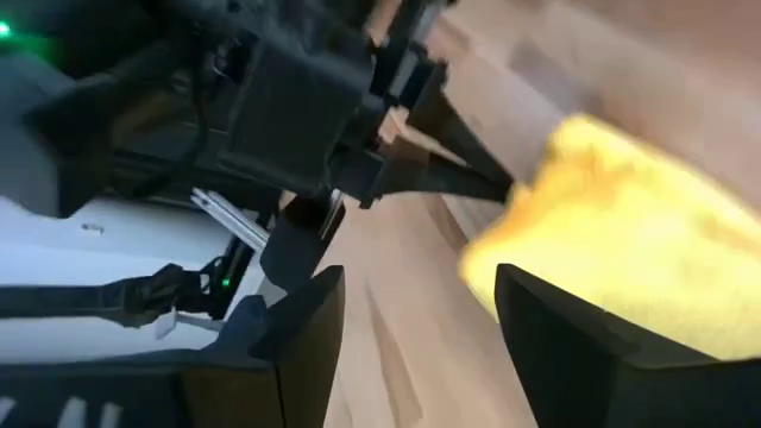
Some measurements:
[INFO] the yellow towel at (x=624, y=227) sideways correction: 3.2 inches to the right
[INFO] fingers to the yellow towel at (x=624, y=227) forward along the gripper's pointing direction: 1.7 inches
